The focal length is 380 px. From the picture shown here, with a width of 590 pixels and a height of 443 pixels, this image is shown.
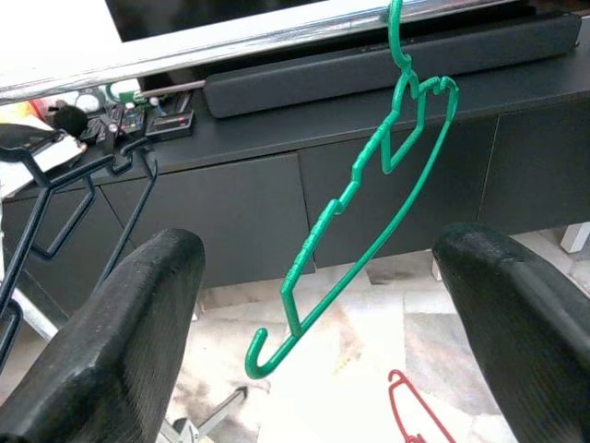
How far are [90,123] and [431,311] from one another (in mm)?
928

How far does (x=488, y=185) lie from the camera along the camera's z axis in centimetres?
74.5

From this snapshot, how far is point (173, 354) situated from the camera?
8.0cm

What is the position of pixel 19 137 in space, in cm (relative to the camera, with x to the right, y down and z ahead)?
(-53.0, -15.8, 71.6)

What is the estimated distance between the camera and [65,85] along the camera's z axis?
8.65 inches

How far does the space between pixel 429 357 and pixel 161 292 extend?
91.6 cm

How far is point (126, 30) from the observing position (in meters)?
0.755

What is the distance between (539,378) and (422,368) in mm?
880

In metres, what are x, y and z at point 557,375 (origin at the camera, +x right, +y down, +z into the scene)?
(0.042, 0.025, 0.061)

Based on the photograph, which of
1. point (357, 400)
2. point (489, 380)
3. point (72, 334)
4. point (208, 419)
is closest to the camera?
point (72, 334)

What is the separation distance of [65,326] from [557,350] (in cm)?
7.9

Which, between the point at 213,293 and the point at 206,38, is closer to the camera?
the point at 206,38

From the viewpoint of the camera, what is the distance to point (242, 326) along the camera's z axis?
3.333 feet

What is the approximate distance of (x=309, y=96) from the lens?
758 millimetres

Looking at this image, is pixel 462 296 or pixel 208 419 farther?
pixel 208 419

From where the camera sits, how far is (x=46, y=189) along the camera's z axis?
28.4cm

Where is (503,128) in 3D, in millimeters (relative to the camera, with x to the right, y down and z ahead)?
(363, -161, 665)

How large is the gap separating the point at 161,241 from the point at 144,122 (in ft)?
2.674

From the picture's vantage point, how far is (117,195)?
26.93 inches

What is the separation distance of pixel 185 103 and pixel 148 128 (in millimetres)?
105

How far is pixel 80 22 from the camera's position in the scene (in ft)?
2.744

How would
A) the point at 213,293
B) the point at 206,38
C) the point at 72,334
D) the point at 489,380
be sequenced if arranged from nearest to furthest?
the point at 72,334 → the point at 489,380 → the point at 206,38 → the point at 213,293

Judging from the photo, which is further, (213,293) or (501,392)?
(213,293)
